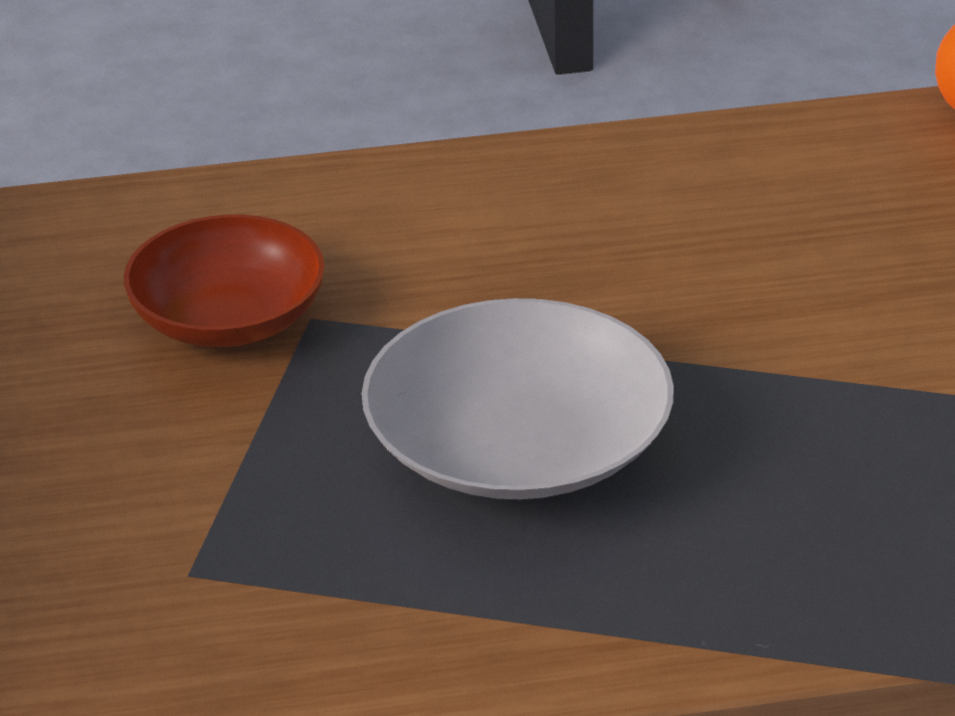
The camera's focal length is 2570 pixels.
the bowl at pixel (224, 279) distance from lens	1.48 m.
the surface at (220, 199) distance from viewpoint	1.55 m.
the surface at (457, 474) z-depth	1.33 m.
